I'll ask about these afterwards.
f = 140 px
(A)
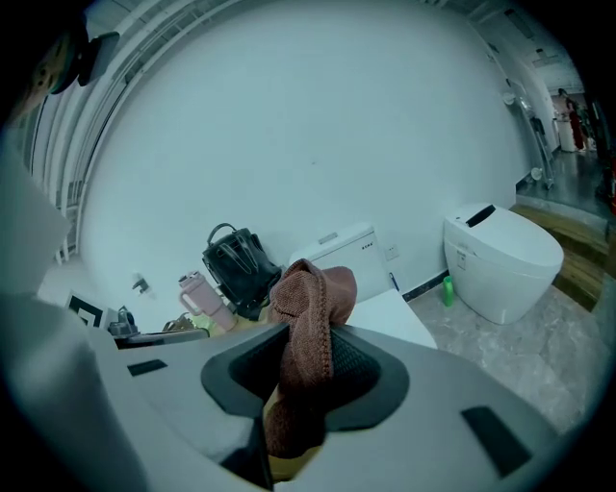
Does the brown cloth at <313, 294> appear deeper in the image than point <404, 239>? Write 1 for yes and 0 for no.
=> 0
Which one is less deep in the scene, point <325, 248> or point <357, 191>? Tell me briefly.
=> Point <325, 248>.
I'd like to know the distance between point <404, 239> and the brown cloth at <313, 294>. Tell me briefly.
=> roughly 847 millimetres
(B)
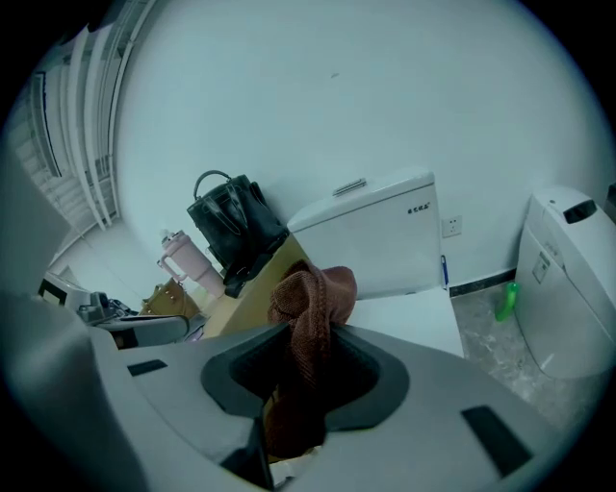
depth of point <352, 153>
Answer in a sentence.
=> I'd say 390 millimetres.
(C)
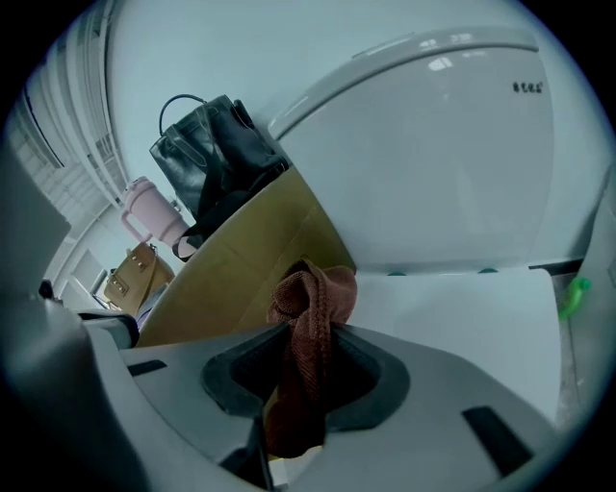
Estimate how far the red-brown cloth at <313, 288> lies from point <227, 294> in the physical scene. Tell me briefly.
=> ~177 millimetres
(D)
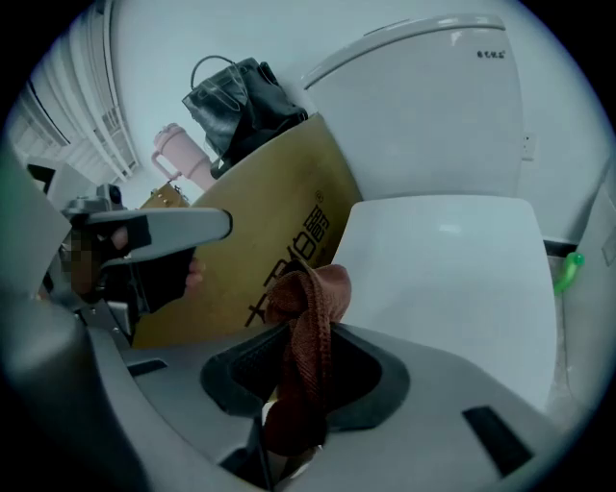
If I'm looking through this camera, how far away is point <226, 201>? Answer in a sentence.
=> Its depth is about 217 millimetres.
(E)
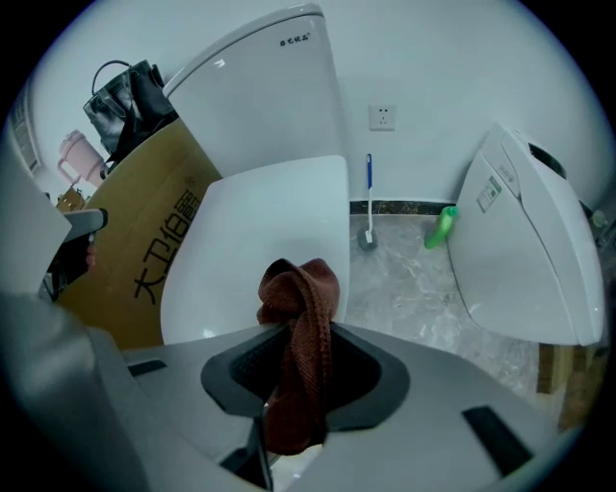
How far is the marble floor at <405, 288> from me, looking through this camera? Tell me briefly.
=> Around 493 millimetres.
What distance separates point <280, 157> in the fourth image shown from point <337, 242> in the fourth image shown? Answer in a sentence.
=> My estimate is 292 millimetres.
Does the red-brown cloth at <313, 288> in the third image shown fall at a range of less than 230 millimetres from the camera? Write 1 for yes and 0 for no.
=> 1
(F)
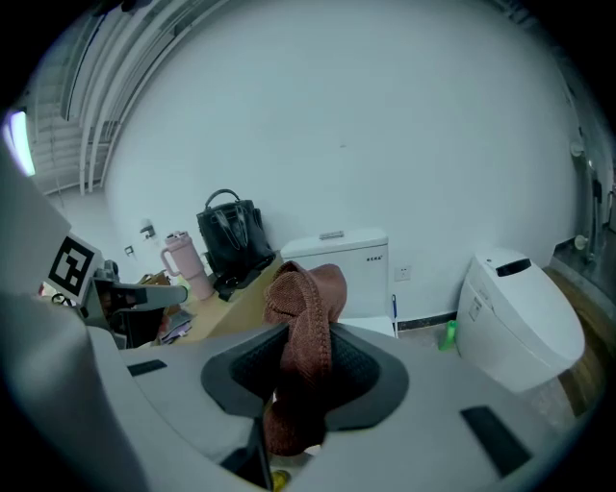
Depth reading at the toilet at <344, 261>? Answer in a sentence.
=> That's 451 millimetres.
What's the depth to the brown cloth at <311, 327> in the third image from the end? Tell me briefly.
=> 84 millimetres from the camera.
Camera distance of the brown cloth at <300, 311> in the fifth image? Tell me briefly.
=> 102 millimetres, roughly.
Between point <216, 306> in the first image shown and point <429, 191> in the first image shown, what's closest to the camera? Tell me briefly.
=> point <216, 306> in the first image shown
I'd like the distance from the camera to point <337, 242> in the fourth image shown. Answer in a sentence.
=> It's about 456 millimetres away.
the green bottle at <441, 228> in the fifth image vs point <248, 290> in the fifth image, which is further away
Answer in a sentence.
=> The more distant is the green bottle at <441, 228> in the fifth image.
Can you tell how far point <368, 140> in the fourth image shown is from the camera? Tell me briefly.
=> 223 millimetres or so.
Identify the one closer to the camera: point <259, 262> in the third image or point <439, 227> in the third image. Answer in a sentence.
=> That's point <439, 227> in the third image.
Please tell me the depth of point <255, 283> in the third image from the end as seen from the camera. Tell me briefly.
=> Approximately 275 millimetres.
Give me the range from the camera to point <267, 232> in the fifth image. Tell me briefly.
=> About 222 millimetres.
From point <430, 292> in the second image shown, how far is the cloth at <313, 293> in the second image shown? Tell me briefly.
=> Estimated: 377 millimetres.
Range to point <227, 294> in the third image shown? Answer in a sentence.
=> The depth is 210 millimetres.
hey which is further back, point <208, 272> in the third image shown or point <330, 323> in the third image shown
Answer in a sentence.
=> My answer is point <208, 272> in the third image shown.
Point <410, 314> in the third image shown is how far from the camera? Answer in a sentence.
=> Point <410, 314> in the third image shown sits about 167 millimetres away.
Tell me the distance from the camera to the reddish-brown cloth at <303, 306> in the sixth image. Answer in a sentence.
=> The camera is 100 millimetres from the reddish-brown cloth at <303, 306> in the sixth image.
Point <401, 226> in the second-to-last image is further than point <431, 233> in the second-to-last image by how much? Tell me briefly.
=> by 120 millimetres
